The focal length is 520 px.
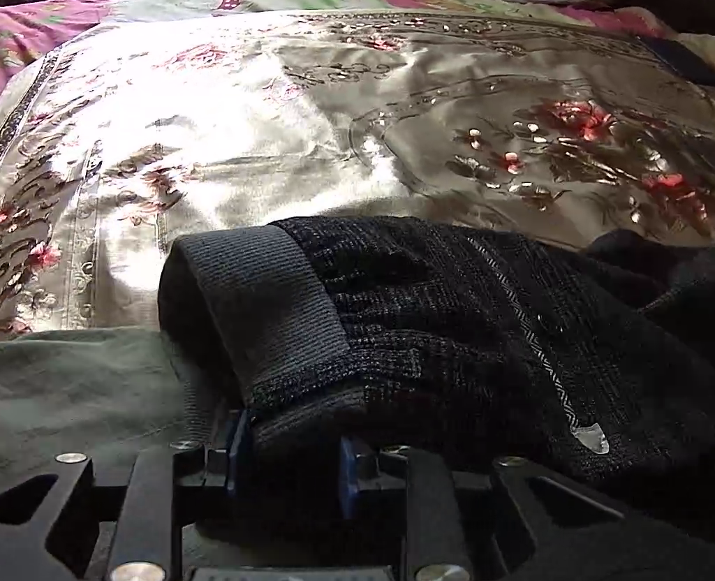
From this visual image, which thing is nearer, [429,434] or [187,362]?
[429,434]

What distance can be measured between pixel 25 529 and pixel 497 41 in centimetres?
88.8

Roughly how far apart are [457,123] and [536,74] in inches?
10.21

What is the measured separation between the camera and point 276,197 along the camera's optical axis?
0.348 metres

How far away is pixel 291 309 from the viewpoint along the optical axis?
0.497ft

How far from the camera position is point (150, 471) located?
0.283 ft

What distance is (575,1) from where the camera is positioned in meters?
1.312

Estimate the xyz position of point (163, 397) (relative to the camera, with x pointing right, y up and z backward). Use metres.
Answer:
(-0.066, -0.037, -0.167)

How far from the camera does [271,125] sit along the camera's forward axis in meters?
0.441

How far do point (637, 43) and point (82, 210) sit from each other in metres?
1.199

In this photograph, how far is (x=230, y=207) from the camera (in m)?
0.336

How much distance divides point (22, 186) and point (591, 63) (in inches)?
32.79

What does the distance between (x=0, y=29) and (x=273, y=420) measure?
1046 mm

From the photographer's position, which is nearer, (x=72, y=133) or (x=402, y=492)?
(x=402, y=492)

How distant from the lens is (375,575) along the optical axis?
2.30 inches

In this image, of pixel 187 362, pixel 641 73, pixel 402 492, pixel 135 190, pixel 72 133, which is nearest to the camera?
pixel 402 492

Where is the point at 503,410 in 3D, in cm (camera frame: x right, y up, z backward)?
(4.2, -3.3, -14.1)

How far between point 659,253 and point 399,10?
73.9cm

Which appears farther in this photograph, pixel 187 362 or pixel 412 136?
pixel 412 136

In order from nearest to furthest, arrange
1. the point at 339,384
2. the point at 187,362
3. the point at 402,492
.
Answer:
the point at 402,492, the point at 339,384, the point at 187,362

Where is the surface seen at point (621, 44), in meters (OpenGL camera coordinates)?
(0.589, 0.523, -0.927)

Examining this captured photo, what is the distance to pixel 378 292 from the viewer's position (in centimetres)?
15.6

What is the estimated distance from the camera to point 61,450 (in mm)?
138
